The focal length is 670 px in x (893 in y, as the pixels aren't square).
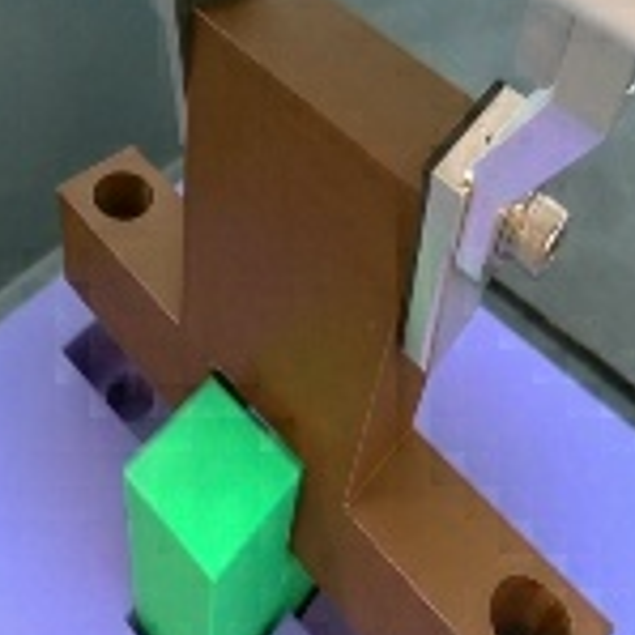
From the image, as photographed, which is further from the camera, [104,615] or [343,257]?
[104,615]

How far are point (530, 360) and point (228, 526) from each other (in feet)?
0.528

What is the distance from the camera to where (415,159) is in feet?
0.395

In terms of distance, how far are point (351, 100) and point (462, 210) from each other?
0.108 ft

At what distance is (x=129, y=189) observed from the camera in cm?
22.2

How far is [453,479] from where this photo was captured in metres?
0.173

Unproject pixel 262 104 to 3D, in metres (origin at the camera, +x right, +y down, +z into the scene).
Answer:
(-0.011, -0.032, 0.132)

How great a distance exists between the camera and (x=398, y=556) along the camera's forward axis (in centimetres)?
15.6

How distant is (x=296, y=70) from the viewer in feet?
0.430

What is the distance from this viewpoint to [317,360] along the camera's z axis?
147mm

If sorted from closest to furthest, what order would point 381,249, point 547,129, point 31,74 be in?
point 547,129 → point 381,249 → point 31,74

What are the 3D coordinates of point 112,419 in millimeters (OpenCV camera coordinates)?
(-70, 26, 222)

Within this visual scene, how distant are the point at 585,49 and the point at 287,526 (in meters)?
0.110

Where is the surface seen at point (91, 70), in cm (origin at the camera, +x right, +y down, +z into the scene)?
(-11.3, -9.2, 32.8)

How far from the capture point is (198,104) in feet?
0.478

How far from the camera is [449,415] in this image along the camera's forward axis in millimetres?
245

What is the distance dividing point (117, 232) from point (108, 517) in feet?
0.218

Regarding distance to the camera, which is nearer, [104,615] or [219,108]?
[219,108]

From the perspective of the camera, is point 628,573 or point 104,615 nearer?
point 104,615

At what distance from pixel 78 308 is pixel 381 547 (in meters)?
0.144

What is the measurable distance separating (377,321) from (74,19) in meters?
0.246

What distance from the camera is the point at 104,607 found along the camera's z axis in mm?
186

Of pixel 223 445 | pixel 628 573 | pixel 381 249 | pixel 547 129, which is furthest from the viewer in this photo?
pixel 628 573
